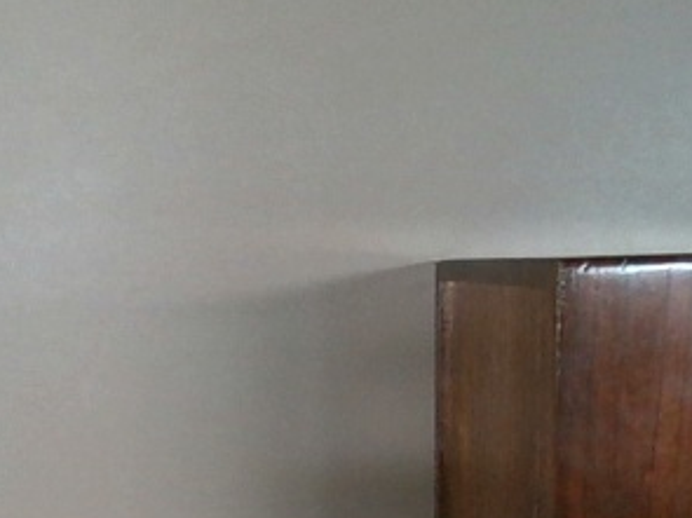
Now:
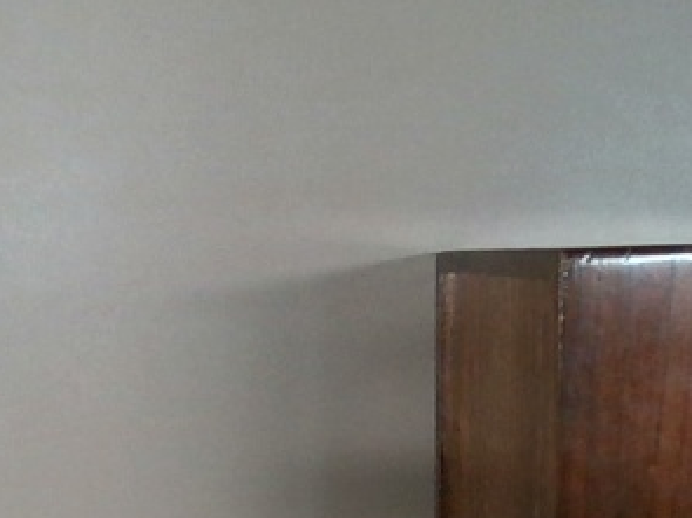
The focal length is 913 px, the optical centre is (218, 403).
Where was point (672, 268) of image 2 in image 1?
[667, 277]
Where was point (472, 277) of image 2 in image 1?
[471, 286]
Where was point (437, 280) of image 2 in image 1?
[436, 288]
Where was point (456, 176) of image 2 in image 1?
[455, 186]
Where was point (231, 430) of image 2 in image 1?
[232, 436]
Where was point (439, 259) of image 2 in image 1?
[439, 267]
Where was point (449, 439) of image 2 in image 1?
[448, 446]
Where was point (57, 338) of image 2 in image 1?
[60, 345]
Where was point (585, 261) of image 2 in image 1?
[582, 270]
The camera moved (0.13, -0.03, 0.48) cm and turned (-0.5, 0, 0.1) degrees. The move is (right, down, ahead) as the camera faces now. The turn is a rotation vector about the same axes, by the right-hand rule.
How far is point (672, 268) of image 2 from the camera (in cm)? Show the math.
In image 1: (667, 277)
Lens distortion: small
Without the rotation = (667, 277) rotated by (0.5, 0, -0.1) degrees = (667, 268)
Parallax in x = 667 - 672 = -5 px, too small to triangulate
Depth ≈ 34.0 cm
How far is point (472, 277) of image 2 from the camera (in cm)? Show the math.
In image 1: (471, 286)
Lens distortion: small
Without the rotation = (471, 286) rotated by (0.5, 0, -0.1) degrees = (471, 277)
Parallax in x = 471 - 472 = -1 px, too small to triangulate
Depth ≈ 46.5 cm
